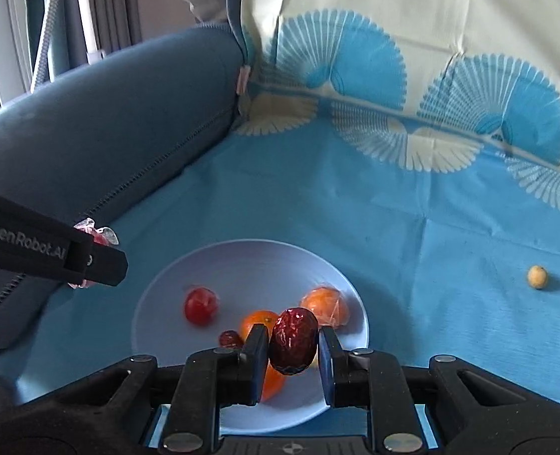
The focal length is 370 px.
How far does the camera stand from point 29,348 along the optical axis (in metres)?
0.272

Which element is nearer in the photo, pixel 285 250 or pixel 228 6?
pixel 285 250

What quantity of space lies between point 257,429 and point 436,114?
548 mm

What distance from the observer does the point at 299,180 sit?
0.505 m

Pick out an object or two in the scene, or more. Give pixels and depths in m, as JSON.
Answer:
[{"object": "small red wrapped fruit", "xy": [200, 306], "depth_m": 0.313}, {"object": "wrinkled red date", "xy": [293, 339], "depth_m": 0.123}]

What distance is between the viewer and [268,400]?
0.260m

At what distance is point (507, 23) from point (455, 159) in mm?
257

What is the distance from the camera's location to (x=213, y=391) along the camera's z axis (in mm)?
76

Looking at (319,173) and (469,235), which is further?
(319,173)

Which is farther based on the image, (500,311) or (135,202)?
(135,202)

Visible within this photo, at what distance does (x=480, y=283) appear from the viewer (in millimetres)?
362

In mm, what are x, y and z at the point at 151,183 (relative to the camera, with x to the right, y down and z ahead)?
(-175, -60, 486)

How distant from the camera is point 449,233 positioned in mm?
425

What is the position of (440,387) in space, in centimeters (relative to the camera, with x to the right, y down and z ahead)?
(3.8, 3.8, 7.8)

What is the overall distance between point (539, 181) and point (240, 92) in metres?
0.543

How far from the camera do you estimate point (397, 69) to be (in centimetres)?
56.3

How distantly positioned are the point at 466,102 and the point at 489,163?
0.109m

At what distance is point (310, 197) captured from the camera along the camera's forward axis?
0.477 m
